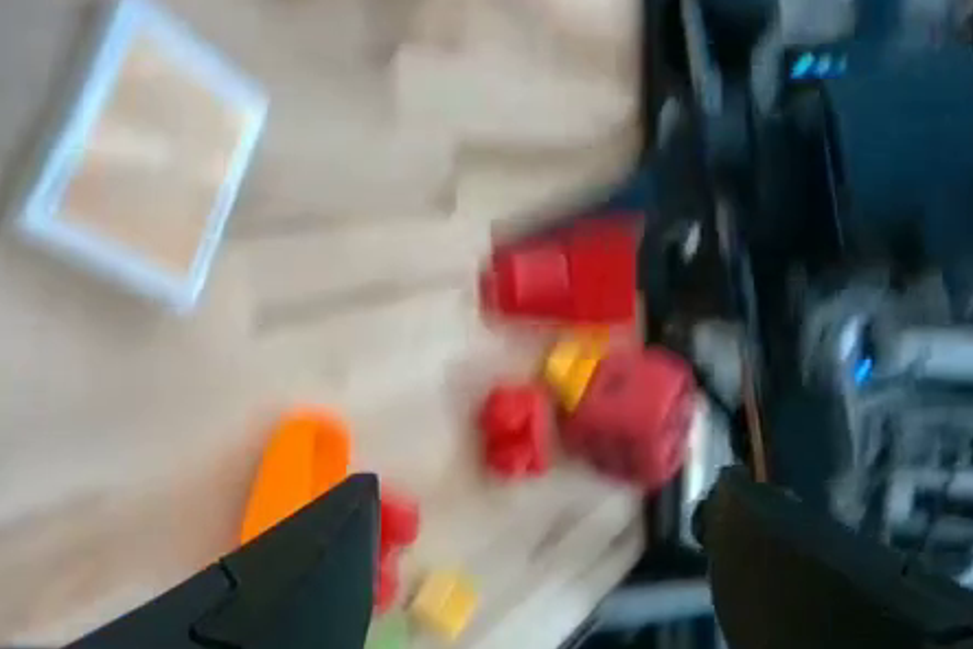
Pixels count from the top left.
**Question:** How much distance separates the camera from the red block at x=516, y=415?
**Answer:** 45.8 cm.

**Question:** how wide would u say the red block at x=516, y=415 is
**Answer:** 4.6 cm.

